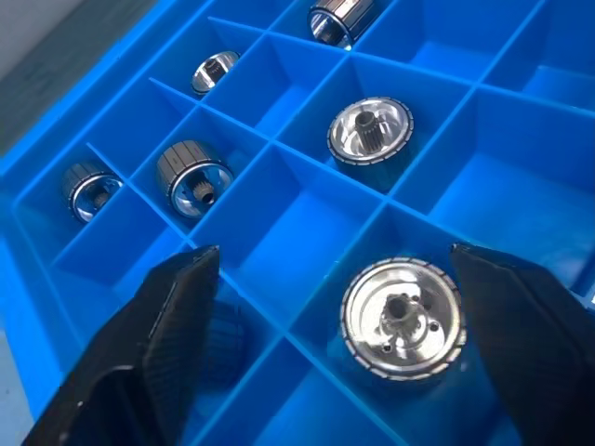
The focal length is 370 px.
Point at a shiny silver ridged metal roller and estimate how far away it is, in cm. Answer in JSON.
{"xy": [192, 177], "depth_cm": 17.1}
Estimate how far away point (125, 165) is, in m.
0.211
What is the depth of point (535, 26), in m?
0.135
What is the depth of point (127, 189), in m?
0.177
